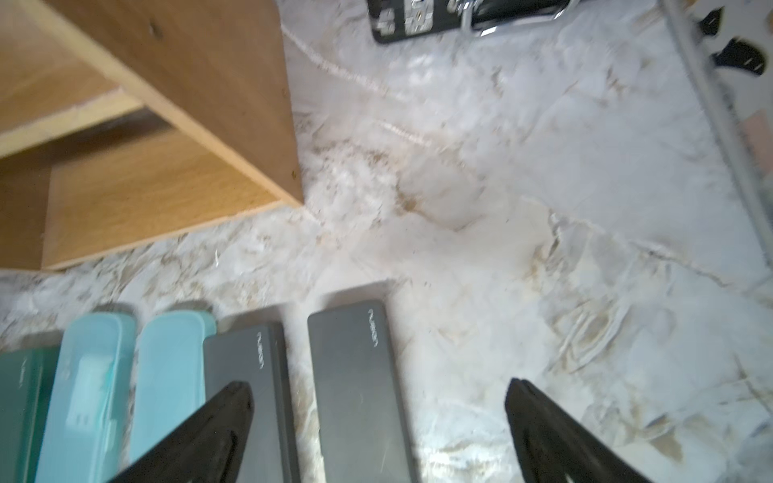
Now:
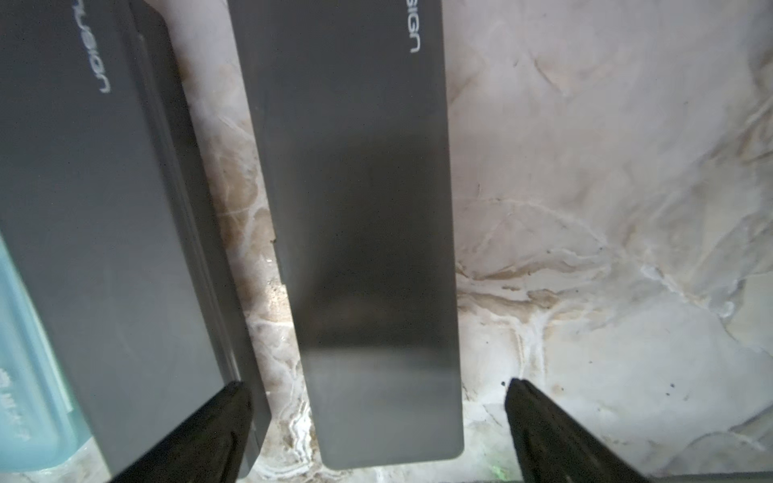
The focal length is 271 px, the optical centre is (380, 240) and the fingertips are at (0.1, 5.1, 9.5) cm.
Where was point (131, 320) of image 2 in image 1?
out of view
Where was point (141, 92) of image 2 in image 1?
[273, 365]
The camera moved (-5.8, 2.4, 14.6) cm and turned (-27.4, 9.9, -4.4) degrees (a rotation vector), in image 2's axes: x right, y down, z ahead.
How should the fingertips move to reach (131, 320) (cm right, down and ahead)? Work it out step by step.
Same point in image 1: out of view, so can't triangulate
Estimated depth ≈ 11.0 cm
Right of the camera ≈ -10.2 cm
Down from the camera ≈ 3.0 cm
Offset = (right, down, depth) - fingertips = (-10.2, 3.0, 11.0) - (0.1, 5.1, 9.5) = (-10.3, -2.1, 1.5) cm
Between the fingers? no
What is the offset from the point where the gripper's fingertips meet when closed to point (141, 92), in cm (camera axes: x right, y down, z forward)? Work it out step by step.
Same point in image 1: (273, 365)
Lens distortion: small, but non-square pixels can throw off triangulation
Estimated depth ≈ 9.3 cm
Right of the camera ≈ -8.2 cm
Down from the camera ≈ -4.7 cm
Offset = (right, down, depth) - fingertips = (-8.2, -4.7, 9.3) - (0.1, 5.1, 9.5) = (-8.3, -9.8, -0.2) cm
Between the fingers? no
